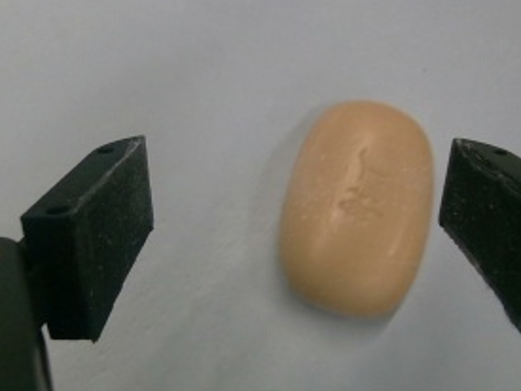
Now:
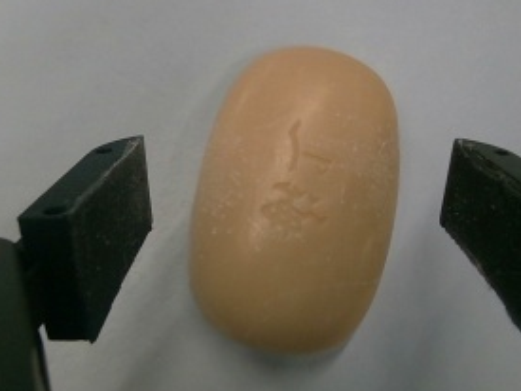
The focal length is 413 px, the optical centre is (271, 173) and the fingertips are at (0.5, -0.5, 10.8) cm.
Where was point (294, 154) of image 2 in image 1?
[362, 169]
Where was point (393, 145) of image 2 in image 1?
[430, 170]
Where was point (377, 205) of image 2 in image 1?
[419, 210]
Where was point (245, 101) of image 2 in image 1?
[326, 133]
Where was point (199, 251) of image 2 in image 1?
[291, 231]
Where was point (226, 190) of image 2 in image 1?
[313, 190]
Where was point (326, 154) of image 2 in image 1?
[384, 171]
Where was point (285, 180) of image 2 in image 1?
[355, 185]
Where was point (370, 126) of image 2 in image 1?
[415, 156]
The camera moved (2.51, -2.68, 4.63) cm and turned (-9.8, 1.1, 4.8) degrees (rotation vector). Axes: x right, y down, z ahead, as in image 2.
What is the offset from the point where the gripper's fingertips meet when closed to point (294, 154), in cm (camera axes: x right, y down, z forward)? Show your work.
In image 1: (362, 169)
Lens distortion: small
With the camera's turn undone = (362, 169) rotated by (9.8, -1.1, -4.8) degrees = (352, 90)
Shift in y = 90 - 154 = -64 px
Pixels from centre = 90 - 173 = -83 px
Depth = (focal length * move down - pixels from centre * move ahead) / shift = (413 * (-2.68) - (-83) * 4.63) / (-64) = (-1106.84 - (-384.29)) / (-64) = -722.55 / (-64) = 11.3 cm
Right of the camera = (x - centre x) * depth / focal length = (294 - 271) * 11.3 / 413 = 0.6 cm
Down from the camera = (y - centre y) * depth / focal length = (154 - 173) * 11.3 / 413 = -0.5 cm
From the fingertips = (right, down, depth) - fingertips = (0.6, -0.5, 11.3) - (0.5, -0.5, 10.8) = (0.1, 0.0, 0.5) cm
Would the fingertips close on that exact spot? maybe
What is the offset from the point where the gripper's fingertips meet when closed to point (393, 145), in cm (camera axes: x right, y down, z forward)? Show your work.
In image 1: (430, 170)
Lens distortion: small
With the camera's turn undone = (430, 170) rotated by (9.8, -1.1, -4.8) degrees = (420, 86)
Shift in y = 86 - 145 = -59 px
Pixels from centre = 86 - 173 = -87 px
Depth = (focal length * move down - pixels from centre * move ahead) / shift = (413 * (-2.68) - (-87) * 4.63) / (-59) = (-1106.84 - (-402.81)) / (-59) = -704.03 / (-59) = 11.9 cm
Right of the camera = (x - centre x) * depth / focal length = (393 - 271) * 11.9 / 413 = 3.5 cm
Down from the camera = (y - centre y) * depth / focal length = (145 - 173) * 11.9 / 413 = -0.8 cm
From the fingertips = (right, down, depth) - fingertips = (3.5, -0.8, 11.9) - (0.5, -0.5, 10.8) = (3.0, -0.3, 1.1) cm
Would the fingertips close on that exact spot? maybe
